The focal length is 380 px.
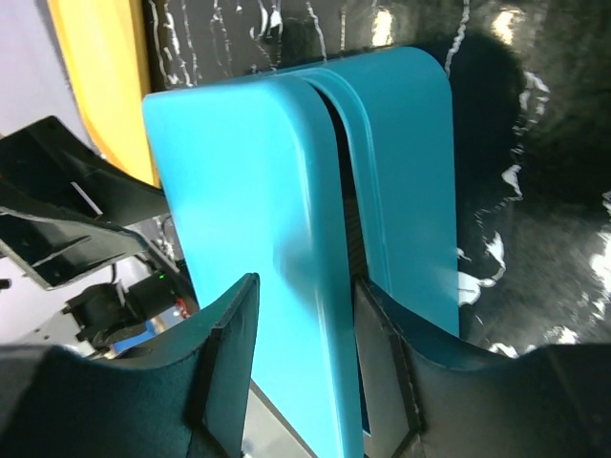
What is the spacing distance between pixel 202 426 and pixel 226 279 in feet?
0.480

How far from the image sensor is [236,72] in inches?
9.72

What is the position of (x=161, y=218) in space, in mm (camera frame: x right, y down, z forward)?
(-209, -21, 528)

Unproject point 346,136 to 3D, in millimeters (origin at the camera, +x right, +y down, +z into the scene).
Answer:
(12, -31, 122)

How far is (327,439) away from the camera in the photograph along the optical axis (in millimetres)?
169

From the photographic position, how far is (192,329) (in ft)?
0.294

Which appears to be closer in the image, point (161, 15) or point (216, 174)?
point (216, 174)

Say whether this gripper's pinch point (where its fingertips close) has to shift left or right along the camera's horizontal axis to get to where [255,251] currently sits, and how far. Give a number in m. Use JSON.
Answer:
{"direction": "left", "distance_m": 0.022}

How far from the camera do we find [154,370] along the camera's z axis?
0.051 meters

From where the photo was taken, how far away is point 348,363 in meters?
0.145

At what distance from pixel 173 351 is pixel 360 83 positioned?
9.8 centimetres

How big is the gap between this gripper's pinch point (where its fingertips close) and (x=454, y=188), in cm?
7.7

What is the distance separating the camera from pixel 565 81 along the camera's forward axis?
119mm

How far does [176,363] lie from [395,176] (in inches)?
3.93

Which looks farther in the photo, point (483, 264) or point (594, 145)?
point (483, 264)

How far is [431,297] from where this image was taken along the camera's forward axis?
170 mm

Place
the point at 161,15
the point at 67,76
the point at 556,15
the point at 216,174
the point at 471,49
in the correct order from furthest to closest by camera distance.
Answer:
the point at 67,76 → the point at 161,15 → the point at 216,174 → the point at 471,49 → the point at 556,15

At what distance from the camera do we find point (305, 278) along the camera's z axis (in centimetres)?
13.5

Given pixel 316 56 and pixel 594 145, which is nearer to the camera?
pixel 594 145

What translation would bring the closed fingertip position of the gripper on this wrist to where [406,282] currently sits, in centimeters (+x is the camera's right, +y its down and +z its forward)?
(4.2, 0.1, 0.4)

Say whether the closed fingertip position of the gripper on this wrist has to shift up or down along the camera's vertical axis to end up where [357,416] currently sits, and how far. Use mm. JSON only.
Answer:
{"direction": "down", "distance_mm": 58}

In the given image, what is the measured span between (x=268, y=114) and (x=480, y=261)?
0.385 ft

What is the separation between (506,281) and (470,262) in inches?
0.68

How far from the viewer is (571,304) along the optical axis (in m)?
0.149

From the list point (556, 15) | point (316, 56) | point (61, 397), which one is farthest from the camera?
point (316, 56)

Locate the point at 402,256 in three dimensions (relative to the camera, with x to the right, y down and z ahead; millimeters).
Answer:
(37, 9, 148)

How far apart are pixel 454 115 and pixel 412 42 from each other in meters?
0.034
